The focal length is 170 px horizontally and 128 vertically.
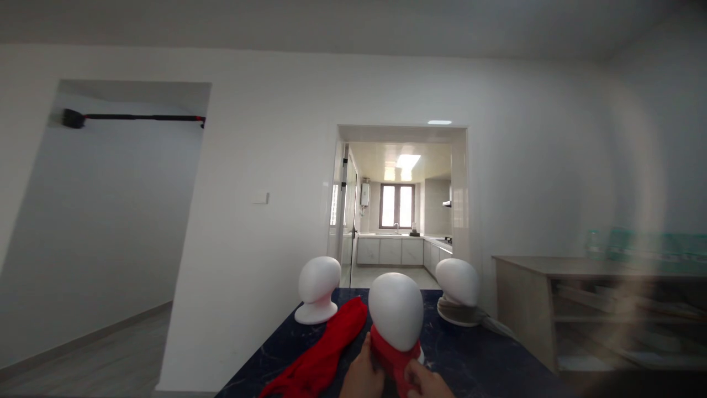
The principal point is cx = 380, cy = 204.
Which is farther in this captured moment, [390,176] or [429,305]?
[390,176]

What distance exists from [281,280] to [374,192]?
365.5 centimetres

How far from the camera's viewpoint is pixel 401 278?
53.4 centimetres

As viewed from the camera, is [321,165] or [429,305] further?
[321,165]

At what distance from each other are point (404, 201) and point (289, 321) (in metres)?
4.280

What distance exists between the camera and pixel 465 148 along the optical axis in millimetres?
1108

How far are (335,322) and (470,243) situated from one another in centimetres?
89.3

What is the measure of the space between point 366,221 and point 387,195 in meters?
1.152

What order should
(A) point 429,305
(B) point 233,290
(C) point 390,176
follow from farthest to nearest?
(C) point 390,176
(B) point 233,290
(A) point 429,305

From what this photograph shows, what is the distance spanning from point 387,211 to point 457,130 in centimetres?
397.7

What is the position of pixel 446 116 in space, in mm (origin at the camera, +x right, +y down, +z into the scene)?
(641, -1128, 1683)

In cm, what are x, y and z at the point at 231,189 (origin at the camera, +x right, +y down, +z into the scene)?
(-91.4, -11.8, 106.7)

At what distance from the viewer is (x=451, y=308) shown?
0.723 m

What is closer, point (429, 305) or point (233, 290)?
point (429, 305)

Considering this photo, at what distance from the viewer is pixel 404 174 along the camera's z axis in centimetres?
427.6

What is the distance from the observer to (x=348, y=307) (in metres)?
0.740

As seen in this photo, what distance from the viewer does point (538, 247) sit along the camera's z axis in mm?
1074

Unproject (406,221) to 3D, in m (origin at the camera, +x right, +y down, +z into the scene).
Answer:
(0.713, 0.607, 4.684)

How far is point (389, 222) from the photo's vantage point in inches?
185.14

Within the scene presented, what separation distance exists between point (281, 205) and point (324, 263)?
1.871 ft

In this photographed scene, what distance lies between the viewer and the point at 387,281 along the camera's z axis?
52.9 cm

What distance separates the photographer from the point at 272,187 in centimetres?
105.6

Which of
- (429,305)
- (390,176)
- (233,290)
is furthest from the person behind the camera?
(390,176)
